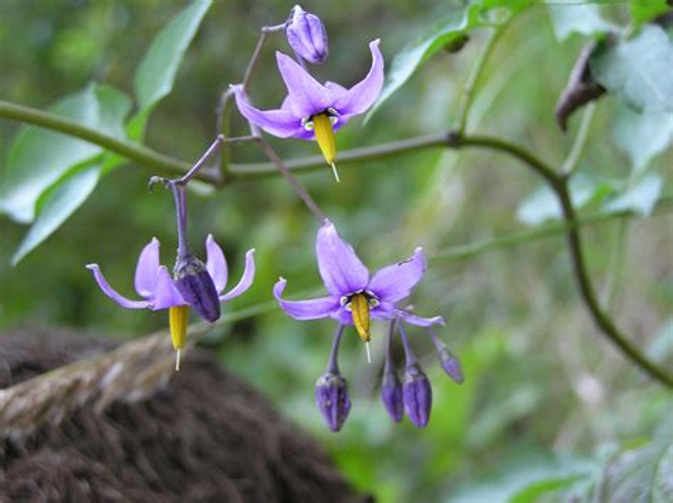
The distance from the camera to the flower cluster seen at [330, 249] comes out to 14 centimetres.
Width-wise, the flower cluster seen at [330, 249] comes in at 3 centimetres.
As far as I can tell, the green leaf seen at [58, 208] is 17 centimetres from the camera.
